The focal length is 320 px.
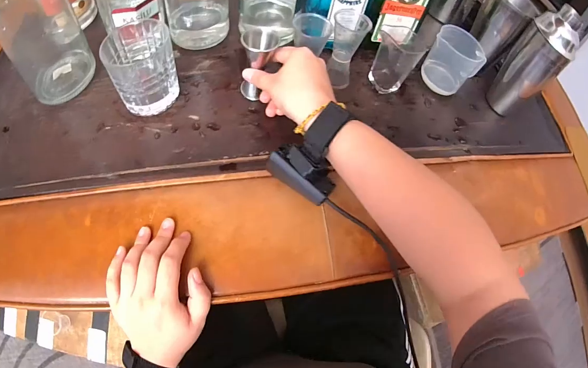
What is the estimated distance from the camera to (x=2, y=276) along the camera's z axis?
258mm

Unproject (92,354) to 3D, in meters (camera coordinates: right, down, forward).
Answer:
(-0.498, 0.422, 0.610)

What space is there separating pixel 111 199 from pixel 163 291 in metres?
0.133

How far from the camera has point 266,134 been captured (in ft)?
1.253

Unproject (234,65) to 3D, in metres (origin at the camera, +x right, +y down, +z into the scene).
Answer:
(-0.082, -0.167, 0.429)

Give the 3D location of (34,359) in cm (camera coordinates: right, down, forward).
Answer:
(-100.8, 68.1, 81.9)

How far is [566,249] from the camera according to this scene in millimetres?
1157

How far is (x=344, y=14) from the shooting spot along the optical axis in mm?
396

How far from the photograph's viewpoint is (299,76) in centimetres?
30.7

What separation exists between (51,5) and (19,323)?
2.737 ft

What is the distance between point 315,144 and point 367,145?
0.151ft

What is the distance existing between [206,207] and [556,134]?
645 millimetres

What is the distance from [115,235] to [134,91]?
0.163 meters

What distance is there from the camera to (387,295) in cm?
48.8

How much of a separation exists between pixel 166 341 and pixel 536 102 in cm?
74.0

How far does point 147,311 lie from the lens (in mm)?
252

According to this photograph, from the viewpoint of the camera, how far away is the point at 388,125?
43.0cm

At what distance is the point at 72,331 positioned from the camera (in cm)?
62.2
